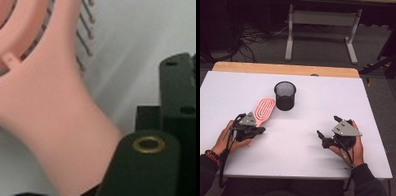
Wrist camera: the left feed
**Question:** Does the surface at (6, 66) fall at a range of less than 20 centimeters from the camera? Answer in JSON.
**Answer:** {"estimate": true}

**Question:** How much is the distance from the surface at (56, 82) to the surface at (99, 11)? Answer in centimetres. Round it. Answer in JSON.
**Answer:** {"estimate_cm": 5}

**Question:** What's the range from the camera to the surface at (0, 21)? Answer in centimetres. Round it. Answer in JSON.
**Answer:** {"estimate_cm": 10}

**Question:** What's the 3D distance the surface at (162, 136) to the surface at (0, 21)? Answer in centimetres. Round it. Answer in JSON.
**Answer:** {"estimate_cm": 5}

